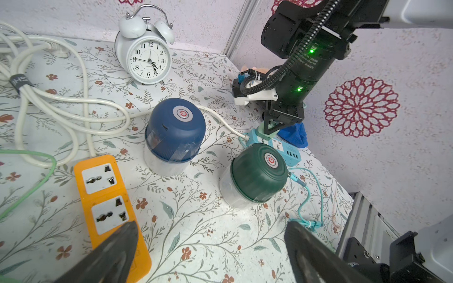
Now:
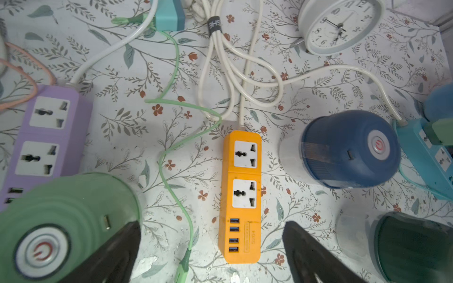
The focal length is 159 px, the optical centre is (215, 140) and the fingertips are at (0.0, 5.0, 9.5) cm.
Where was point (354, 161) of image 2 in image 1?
[169, 130]
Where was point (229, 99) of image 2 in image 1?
[72, 141]
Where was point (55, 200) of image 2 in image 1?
out of view
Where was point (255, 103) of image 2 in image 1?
[105, 134]
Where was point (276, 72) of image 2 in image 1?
[117, 104]
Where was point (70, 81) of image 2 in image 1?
out of view
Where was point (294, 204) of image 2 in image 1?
[179, 196]
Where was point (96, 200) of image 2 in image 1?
out of view
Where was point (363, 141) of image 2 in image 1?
[170, 115]
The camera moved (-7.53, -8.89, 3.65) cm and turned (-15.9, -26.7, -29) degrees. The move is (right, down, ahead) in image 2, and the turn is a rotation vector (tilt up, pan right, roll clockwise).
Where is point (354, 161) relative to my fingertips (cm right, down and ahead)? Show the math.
Match in image 1: (169, 130)
Lens distortion: small
Corrected for the turn = (169, 130) rotated by (15.9, 26.7, 29) degrees = (265, 82)
Disparity in x = 265 - 354 = -89 px
Pixels from centre = 265 - 215 = 50 px
Depth = (focal length * move right - pixels from centre * move ahead) / disparity = (159 * (-7.53) - 50 * 3.65) / (-89) = (-1197.27 - 182.5) / (-89) = -1379.77 / (-89) = 15.5 cm
Right of the camera = (x - centre x) * depth / focal length = (354 - 215) * 15.5 / 159 = 13.6 cm
Down from the camera = (y - centre y) * depth / focal length = (161 - 140) * 15.5 / 159 = 2.0 cm
Offset = (right, down, depth) - fingertips = (13.6, 2.0, 15.5) - (0.0, 5.0, 9.5) = (13.6, -3.0, 6.0) cm
Would closing now pinch that exact spot? no
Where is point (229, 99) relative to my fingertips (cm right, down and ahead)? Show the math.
Match in image 1: (72, 141)
Lens distortion: small
Corrected for the turn = (72, 141) rotated by (15.9, 26.7, 29) degrees = (187, 59)
Disparity in x = 187 - 229 = -42 px
Pixels from centre = 187 - 215 = -28 px
Depth = (focal length * move right - pixels from centre * move ahead) / disparity = (159 * (-7.53) - (-28) * 3.65) / (-42) = (-1197.27 - (-102.2)) / (-42) = -1095.07 / (-42) = 26.1 cm
Right of the camera ≈ 2.3 cm
Down from the camera ≈ -6.3 cm
Offset = (right, down, depth) - fingertips = (2.3, -6.3, 26.1) - (0.0, 5.0, 9.5) = (2.3, -11.3, 16.6) cm
Would closing now pinch that exact spot? no
